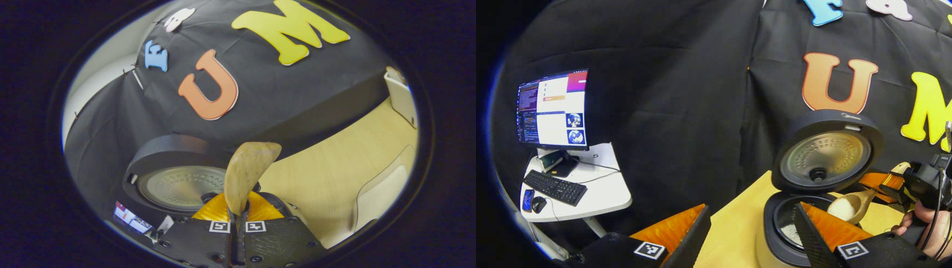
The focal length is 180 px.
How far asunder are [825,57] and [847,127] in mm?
536

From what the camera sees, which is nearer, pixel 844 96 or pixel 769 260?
pixel 769 260

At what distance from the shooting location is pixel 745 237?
357mm

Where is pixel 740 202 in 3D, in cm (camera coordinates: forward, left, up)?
(51.0, -7.7, -24.7)

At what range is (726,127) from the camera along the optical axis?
0.823 metres

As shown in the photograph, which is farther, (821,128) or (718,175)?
(718,175)

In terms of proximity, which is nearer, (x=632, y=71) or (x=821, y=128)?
(x=821, y=128)

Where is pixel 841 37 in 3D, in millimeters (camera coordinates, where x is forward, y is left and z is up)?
(449, -481, 463)

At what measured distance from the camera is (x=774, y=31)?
25.87 inches

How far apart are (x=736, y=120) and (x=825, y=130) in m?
0.622

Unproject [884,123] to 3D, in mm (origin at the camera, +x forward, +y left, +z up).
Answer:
(368, -569, 44)

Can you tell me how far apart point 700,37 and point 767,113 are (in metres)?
0.505

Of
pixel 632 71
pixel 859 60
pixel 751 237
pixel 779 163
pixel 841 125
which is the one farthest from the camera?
pixel 632 71

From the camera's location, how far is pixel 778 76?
0.673 meters

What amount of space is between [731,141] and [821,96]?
0.486 metres

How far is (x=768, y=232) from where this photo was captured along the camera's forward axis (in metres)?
0.243

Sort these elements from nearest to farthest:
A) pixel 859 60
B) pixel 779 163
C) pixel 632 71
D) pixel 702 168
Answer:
pixel 779 163
pixel 859 60
pixel 632 71
pixel 702 168

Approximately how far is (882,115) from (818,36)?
465 mm

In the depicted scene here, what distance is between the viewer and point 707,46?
2.254 feet

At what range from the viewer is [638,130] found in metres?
0.732

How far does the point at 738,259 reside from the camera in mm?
288

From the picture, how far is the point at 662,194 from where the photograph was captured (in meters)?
0.850

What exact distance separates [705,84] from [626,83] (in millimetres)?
359
